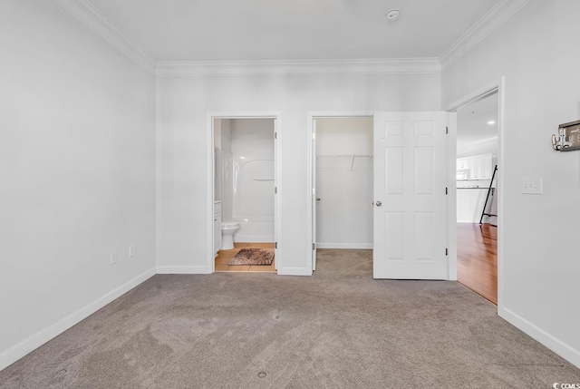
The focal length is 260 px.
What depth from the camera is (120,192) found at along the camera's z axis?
105 inches

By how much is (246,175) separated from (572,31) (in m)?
4.56

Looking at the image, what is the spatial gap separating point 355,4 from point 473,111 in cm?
421

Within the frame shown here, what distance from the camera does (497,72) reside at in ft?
7.49

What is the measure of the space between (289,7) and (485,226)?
786 cm

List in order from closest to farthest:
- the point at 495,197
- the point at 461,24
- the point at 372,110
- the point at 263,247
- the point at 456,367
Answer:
the point at 456,367
the point at 461,24
the point at 372,110
the point at 263,247
the point at 495,197

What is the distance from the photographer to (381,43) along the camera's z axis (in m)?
2.80

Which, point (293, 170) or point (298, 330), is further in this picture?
point (293, 170)

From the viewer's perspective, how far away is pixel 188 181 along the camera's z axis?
331cm

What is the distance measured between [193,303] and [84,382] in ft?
3.36

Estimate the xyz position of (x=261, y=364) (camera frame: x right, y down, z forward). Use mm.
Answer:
(-177, 1050, 1620)

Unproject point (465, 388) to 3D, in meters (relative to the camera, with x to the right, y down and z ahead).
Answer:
(0.95, 1.06, 1.42)

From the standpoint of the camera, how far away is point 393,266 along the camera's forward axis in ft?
10.2

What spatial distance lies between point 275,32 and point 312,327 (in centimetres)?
274

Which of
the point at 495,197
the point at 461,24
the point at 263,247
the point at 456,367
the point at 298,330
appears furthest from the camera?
the point at 495,197

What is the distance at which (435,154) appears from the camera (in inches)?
119

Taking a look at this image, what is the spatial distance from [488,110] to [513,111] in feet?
12.2

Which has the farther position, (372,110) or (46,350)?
(372,110)

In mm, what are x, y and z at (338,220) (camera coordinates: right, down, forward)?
(871, 472, 4695)

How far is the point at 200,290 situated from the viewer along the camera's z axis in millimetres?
2785

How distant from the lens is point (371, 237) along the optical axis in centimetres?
463

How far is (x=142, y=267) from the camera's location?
3061 mm

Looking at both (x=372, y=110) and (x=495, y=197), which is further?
(x=495, y=197)
